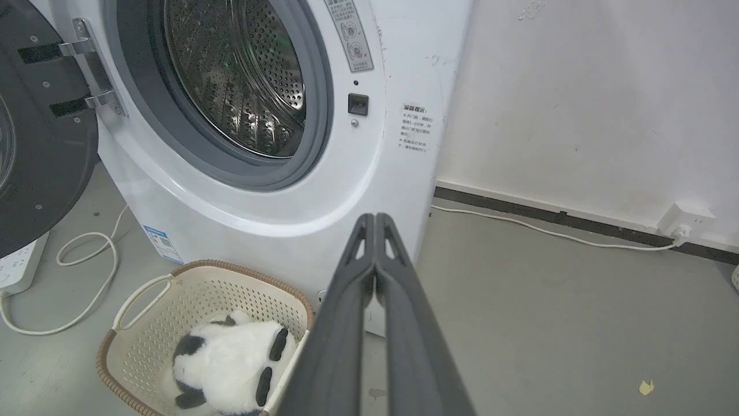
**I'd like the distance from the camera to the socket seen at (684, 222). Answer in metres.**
0.726 metres

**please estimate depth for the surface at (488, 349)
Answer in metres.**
0.589 metres

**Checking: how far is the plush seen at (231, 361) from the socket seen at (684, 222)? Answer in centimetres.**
113.0 centimetres

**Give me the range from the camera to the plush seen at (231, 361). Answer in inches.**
17.1 inches

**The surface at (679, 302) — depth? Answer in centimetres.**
67.0 centimetres

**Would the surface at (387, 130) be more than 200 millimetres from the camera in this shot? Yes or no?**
yes

